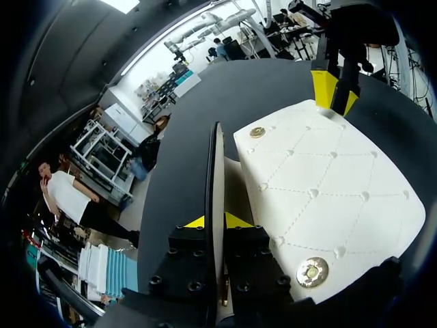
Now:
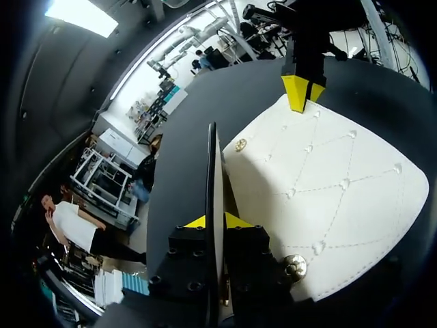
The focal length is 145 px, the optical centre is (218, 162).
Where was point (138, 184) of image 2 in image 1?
[137, 161]
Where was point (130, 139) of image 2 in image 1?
[136, 116]
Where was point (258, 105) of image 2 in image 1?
[274, 103]
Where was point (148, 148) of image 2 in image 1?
[152, 127]
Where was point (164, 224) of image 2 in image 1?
[161, 207]
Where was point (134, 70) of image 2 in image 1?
[150, 48]
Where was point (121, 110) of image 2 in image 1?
[131, 87]
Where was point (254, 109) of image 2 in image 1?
[270, 106]
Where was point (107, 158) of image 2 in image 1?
[110, 133]
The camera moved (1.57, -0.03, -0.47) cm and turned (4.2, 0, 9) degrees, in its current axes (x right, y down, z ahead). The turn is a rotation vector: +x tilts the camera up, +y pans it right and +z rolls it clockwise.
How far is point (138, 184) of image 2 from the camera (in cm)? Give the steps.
Match in image 1: (137, 161)
Lens distortion: too large to triangulate
Depth by eye ≈ 285.6 cm
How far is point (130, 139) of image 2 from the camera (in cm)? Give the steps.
Match in image 1: (136, 116)
Lens distortion: too large to triangulate
Depth by eye ≈ 446.5 cm
